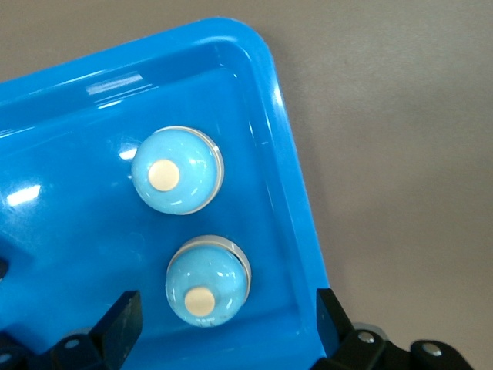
[request] In the direction the gripper is pointing, how far off is the blue tray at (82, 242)?
[reply] Counting only the direction the gripper points, the blue tray is ahead of the jaw tips by 80 millimeters.
[request] With respect to the gripper, is the blue tray located on the left or on the right?
[reply] Measured against the claw, the blue tray lies left.
[request] Please report the up or down distance, in the wrist camera image, between the gripper's pointing line and the blue tray.
[reply] In the eye-in-hand camera, the up/down gap between the gripper's aim and the blue tray is 5 millimeters up.
